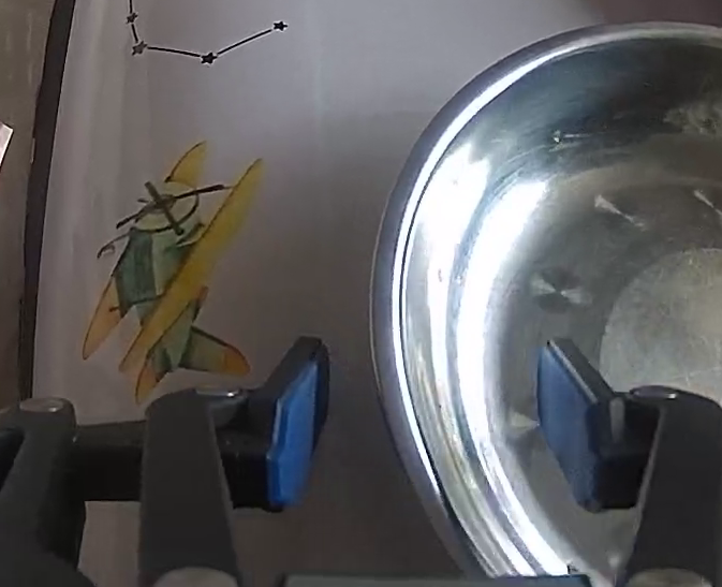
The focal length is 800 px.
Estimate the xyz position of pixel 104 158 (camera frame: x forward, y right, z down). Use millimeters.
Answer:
(227, -76, -38)

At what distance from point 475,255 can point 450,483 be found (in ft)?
0.198

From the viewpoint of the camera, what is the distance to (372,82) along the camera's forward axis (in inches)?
9.17

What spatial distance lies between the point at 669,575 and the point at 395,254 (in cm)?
9.5

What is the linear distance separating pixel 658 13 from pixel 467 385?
18.0cm

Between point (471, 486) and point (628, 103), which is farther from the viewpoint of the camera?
point (628, 103)

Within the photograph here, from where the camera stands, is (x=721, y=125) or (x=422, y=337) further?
(x=721, y=125)

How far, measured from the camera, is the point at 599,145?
7.59 inches

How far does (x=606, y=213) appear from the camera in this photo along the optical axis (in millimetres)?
190

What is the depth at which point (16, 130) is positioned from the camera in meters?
0.358

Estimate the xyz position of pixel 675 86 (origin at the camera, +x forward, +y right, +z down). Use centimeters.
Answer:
(19.0, 8.1, -5.2)

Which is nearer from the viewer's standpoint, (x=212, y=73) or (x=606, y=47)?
(x=606, y=47)

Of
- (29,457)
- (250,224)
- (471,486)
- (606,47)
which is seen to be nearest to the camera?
(29,457)

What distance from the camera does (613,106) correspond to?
0.191 meters

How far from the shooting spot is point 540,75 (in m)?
0.180

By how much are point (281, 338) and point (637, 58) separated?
0.367 ft

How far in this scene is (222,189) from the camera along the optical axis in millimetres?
210

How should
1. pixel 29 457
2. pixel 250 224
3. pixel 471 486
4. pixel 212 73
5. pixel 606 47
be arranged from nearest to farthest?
pixel 29 457, pixel 471 486, pixel 606 47, pixel 250 224, pixel 212 73

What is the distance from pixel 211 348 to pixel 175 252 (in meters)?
0.030

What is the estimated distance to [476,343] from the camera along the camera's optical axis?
0.170 m

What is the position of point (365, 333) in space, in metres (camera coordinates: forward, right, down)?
(0.191, 0.001, 0.010)

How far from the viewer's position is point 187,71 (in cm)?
23.3

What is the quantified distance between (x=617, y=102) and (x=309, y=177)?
0.083 meters
